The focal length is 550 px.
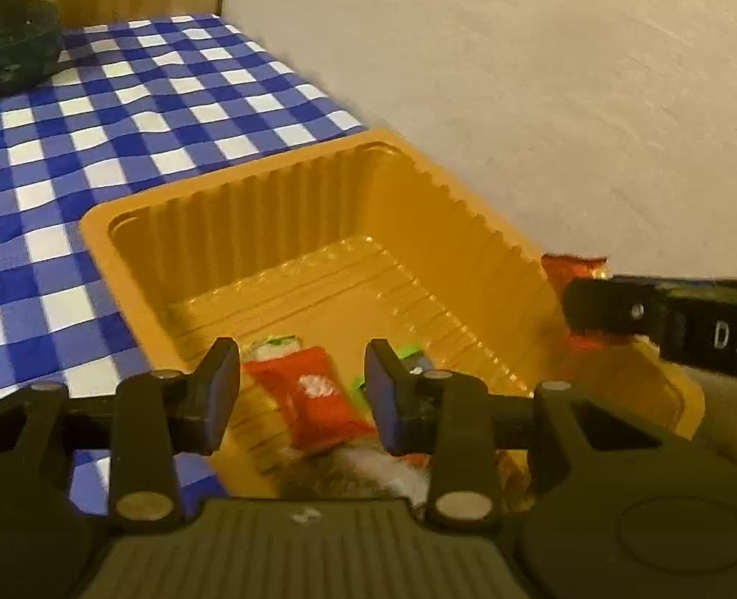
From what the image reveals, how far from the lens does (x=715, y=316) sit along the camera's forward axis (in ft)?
0.386

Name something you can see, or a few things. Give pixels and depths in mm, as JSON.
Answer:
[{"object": "green-and-white wrapped candy", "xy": [275, 342], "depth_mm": 286}, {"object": "orange plastic tray", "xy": [245, 193], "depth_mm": 296}, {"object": "red snack packet", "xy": [319, 405], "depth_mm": 244}]

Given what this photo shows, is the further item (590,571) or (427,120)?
(427,120)

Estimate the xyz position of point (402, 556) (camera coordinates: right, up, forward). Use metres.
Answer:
(0.005, -0.030, 0.058)

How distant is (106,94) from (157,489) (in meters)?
0.468

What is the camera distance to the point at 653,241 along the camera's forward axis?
1.045 feet

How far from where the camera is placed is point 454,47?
14.88 inches

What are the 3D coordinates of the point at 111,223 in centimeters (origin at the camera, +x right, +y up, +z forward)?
(-12.6, 3.5, 24.5)

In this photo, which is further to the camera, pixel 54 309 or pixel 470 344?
pixel 470 344

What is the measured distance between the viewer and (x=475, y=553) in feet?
0.193

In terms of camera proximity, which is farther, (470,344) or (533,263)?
(470,344)

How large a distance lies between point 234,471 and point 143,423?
0.110 m

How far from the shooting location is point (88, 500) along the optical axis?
0.215 meters

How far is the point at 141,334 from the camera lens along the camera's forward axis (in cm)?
21.0

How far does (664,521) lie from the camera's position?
5.8cm

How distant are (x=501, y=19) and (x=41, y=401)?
14.42 inches

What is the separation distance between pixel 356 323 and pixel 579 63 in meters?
0.218

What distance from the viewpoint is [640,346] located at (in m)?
0.268
